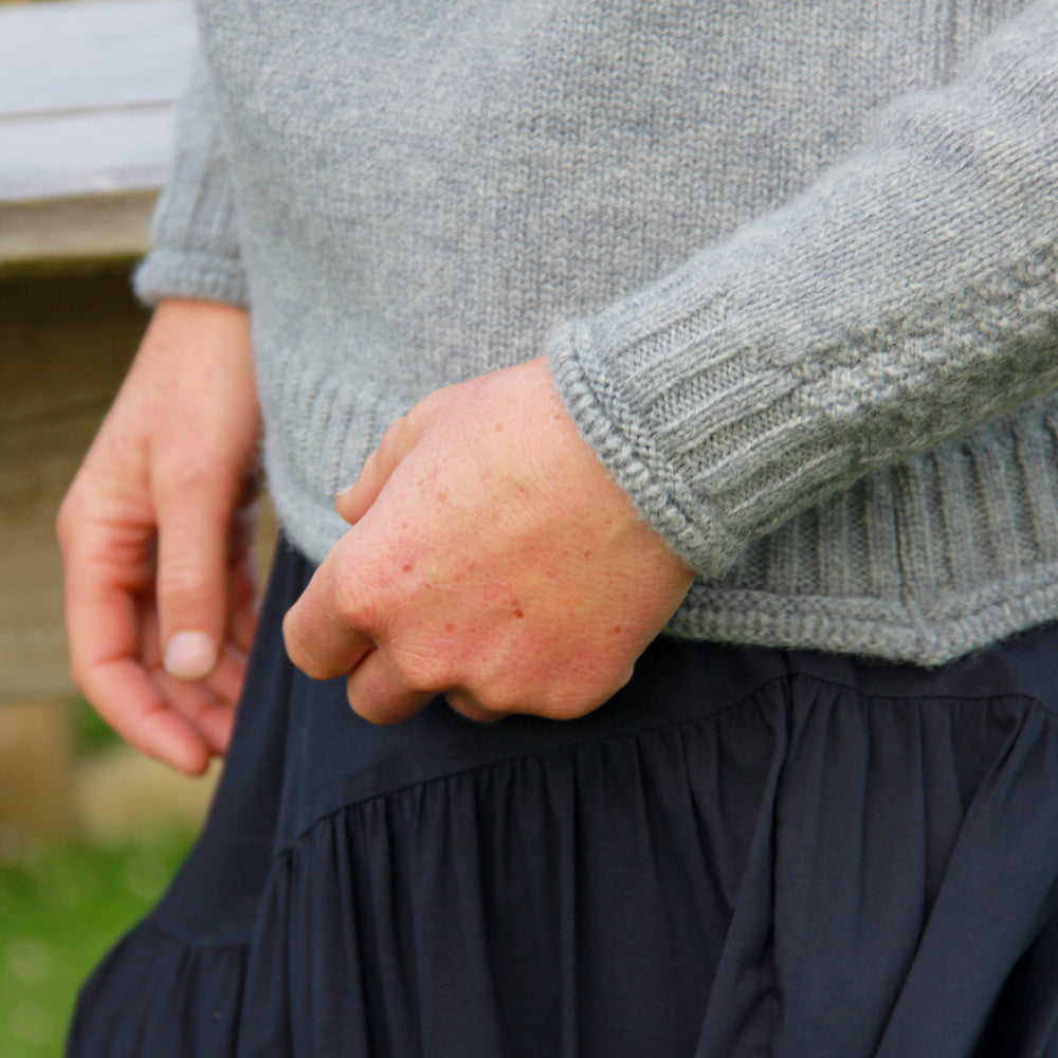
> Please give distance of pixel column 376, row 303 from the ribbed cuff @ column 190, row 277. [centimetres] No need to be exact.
~18 centimetres
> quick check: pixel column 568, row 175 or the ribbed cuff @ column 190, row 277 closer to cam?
pixel column 568, row 175
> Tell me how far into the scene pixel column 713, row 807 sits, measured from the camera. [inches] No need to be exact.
~29 inches
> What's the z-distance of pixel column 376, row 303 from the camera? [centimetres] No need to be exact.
~74 centimetres
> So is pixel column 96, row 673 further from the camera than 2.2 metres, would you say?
no
